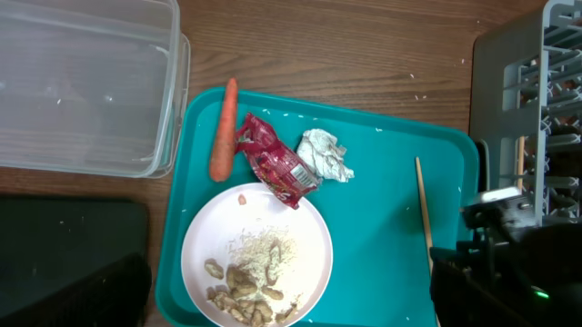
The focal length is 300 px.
How far is the plate @ (227, 219) laterally from where the fingertips are? Report lengths in metres. Answer in JSON. Positive means right.
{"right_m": -0.081}
What distance lies between the red wrapper @ (279, 168) and the tips of the gripper? Report lengths in metres. Answer in JSON.
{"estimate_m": 0.281}
Is the closest approach of the TCP's axis to the white tissue @ (320, 153) within 0.04m? Answer in JSON.
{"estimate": false}
Going 0.6m along the direction the fingers point: short of the white tissue @ (320, 153) still? Answer in JSON.
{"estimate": false}
How much reach is still needed along the approach axis to get level with the plate @ (227, 219)? Report lengths in metres. Answer in JSON.
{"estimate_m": 0.235}
